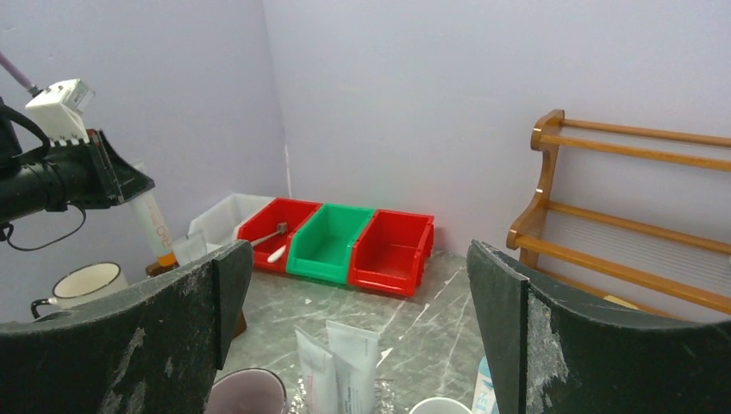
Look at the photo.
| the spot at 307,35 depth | 79.6cm. |
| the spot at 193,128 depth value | 77.4cm. |
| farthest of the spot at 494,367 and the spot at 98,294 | The spot at 98,294. |
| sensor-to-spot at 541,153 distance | 58.8cm. |
